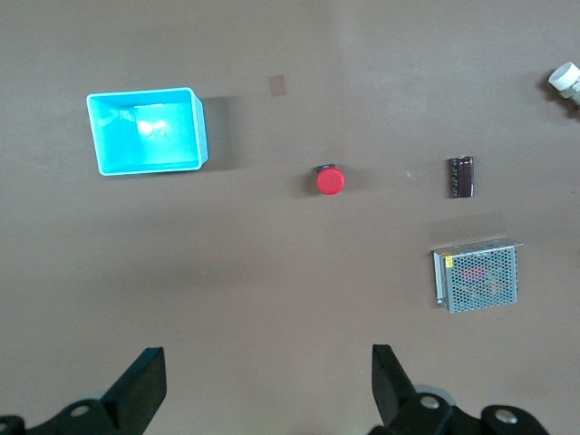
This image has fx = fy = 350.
<question>Is the red button at (331, 177) still farther away than 50 cm along the line the tool tip is pointing?</question>
<answer>no</answer>
<question>Where does the red button at (331, 177) sit laterally compared with the fingertips? Tell me briefly.</question>
<answer>6.3 cm right.</answer>
